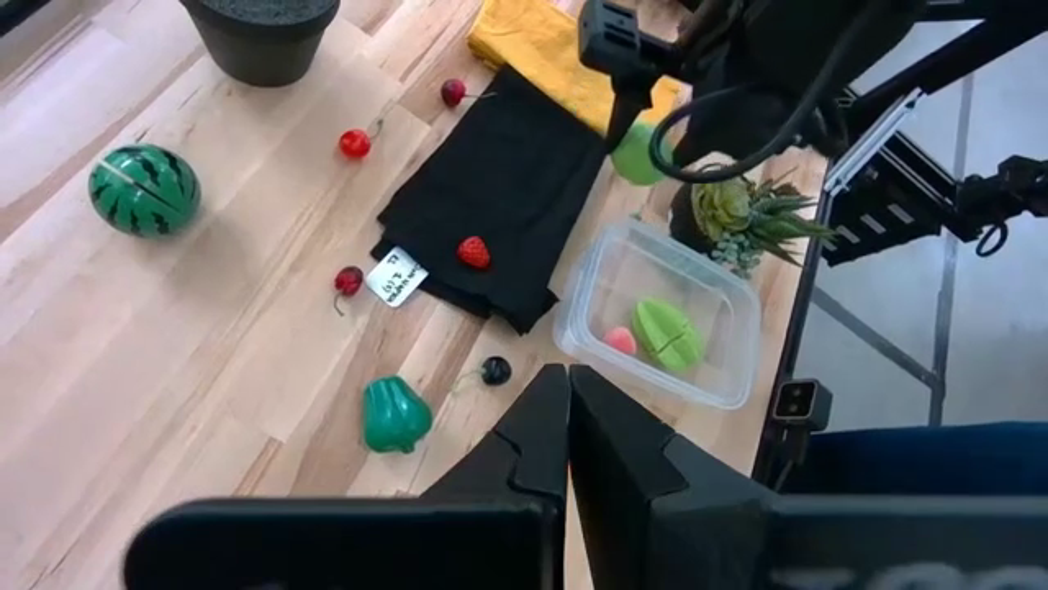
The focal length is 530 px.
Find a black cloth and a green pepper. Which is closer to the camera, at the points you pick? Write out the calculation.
Black cloth: at (500, 186), depth ~ 49.9 cm
Green pepper: at (398, 415), depth ~ 38.0 cm
Compare the depths: 38.0 < 49.9
Closer to the camera: green pepper
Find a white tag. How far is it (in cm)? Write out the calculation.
Pixel: (398, 276)
Edge pixels: (378, 294), (413, 259)
Span in the image = sqrt((413 - 378)**2 + (294 - 259)**2) = 49 px
Real span ~ 4.1 cm
Distance from the camera = focal length * real span / span in the image = 530 * 4.1 / 49 = 44.3 cm
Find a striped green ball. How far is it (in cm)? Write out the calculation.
Pixel: (143, 186)
Edge pixels: (144, 145), (144, 236)
Span in the image = 236 - 145 = 91 px
Real span ~ 6.0 cm
Distance from the camera = focal length * real span / span in the image = 530 * 6.0 / 91 = 34.9 cm
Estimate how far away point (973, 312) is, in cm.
228.4
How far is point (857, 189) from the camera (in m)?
0.81
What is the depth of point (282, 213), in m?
0.42
